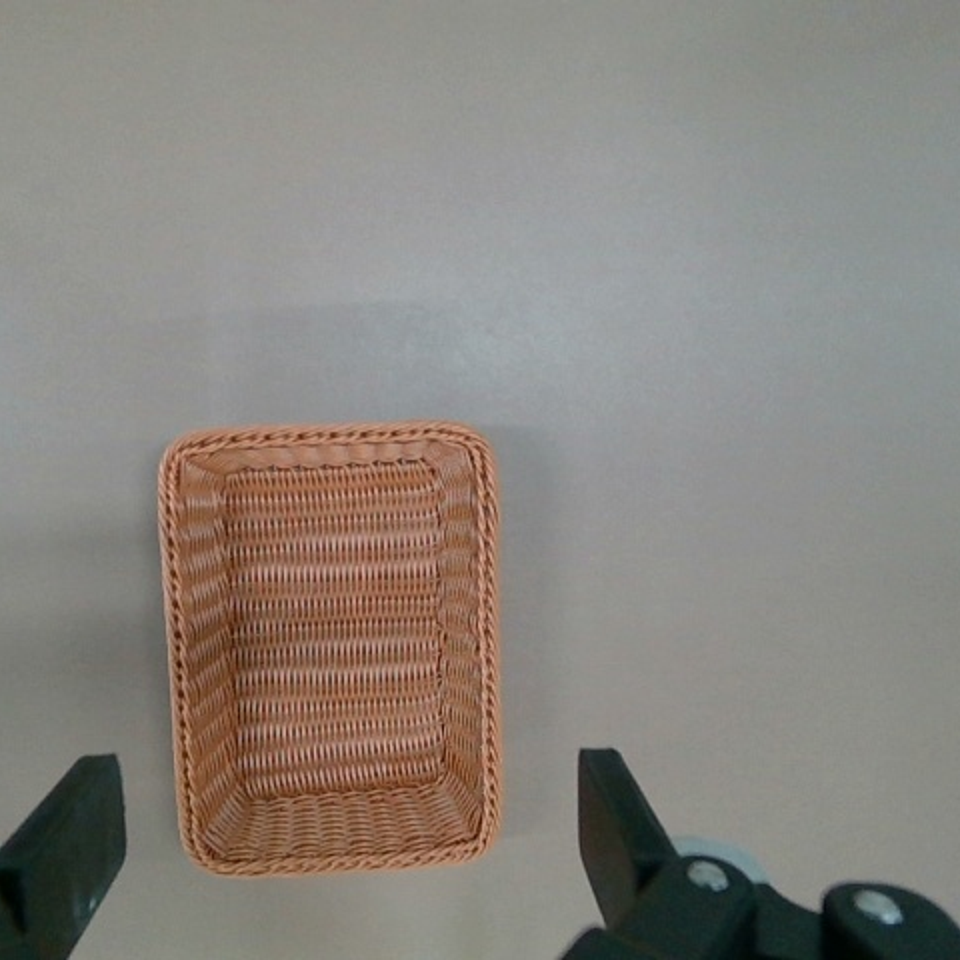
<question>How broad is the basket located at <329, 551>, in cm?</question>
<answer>I'd say 24.0cm.</answer>
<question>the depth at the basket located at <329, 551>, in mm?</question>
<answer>Depth: 618mm.</answer>
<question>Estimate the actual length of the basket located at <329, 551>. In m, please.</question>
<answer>Estimated 0.338m.</answer>
